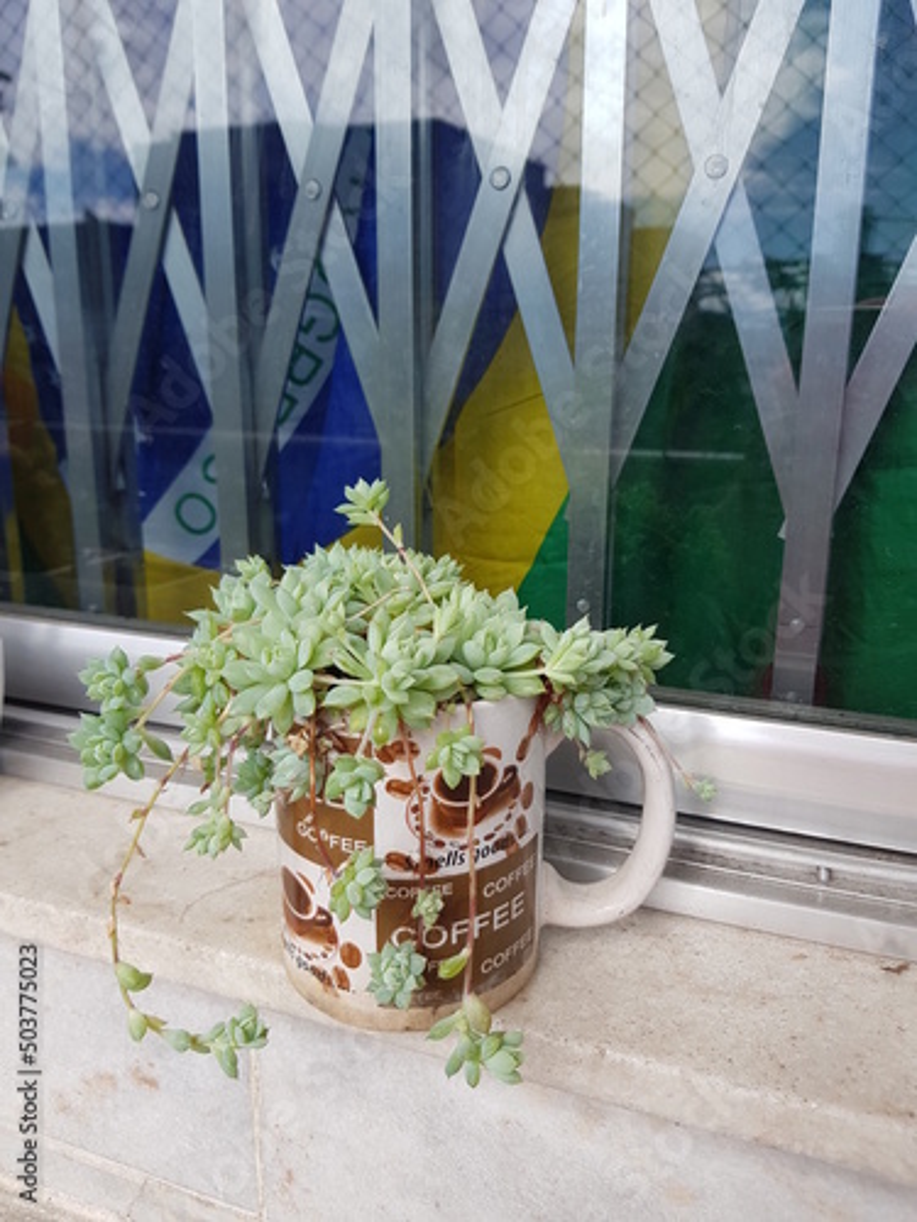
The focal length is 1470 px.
will need to grip the mug handle, how wide is it
In centimeters, please. Roughly is fine.
=> approx. 4cm
From the camera, how far is the mug handle? In centimeters, please. Roughly is fine.
=> approx. 47cm
I want to know how far the ceramic coffee mug planter seen at (387, 780) is from the camera. In centimeters, please. Roughly is fine.
=> approx. 41cm
